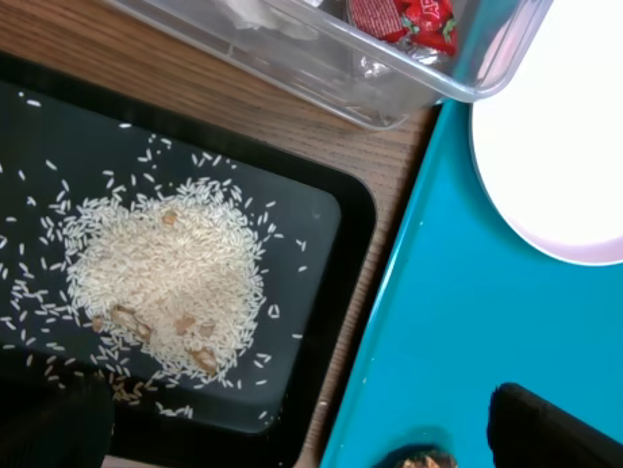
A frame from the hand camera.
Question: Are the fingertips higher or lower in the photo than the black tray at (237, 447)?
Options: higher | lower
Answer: higher

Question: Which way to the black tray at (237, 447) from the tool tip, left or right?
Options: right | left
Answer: left

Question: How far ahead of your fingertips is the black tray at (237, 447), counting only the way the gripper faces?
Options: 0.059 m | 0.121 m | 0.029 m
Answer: 0.121 m

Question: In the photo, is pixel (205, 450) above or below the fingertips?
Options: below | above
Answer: below

